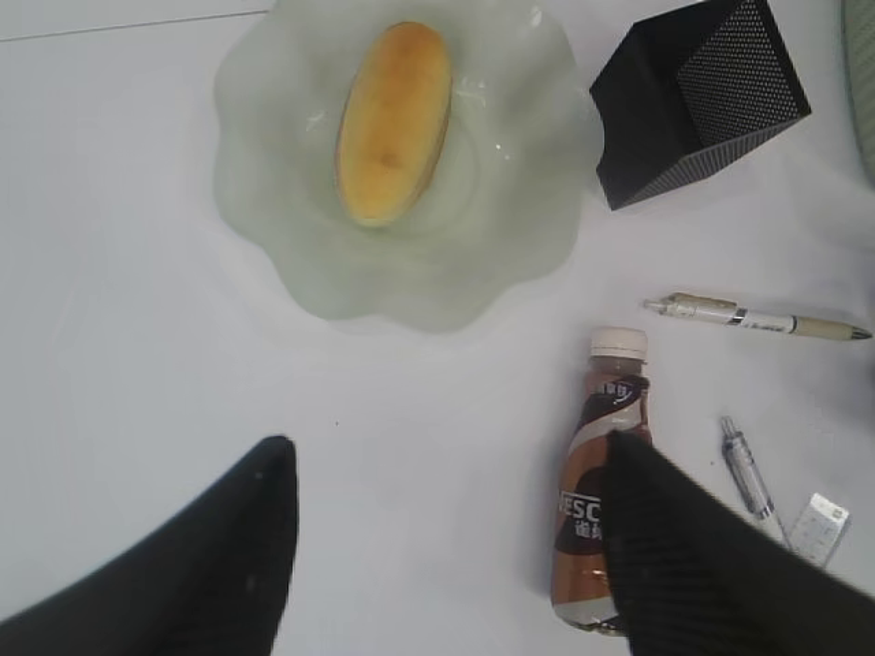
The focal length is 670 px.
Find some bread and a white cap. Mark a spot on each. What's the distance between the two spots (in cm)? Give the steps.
Bread: at (393, 129), depth ≈ 36.1 cm
White cap: at (615, 342), depth ≈ 38.5 cm
Gap across the image ≈ 17.1 cm
Depth gap = 38.5 - 36.1 = 2.4 cm
Straight-line distance = √(gap across the image² + depth gap²) = √(17.1² + 2.4²) = 17.3 cm
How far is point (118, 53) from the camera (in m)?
0.421
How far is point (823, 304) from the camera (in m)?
0.438
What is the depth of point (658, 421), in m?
0.422
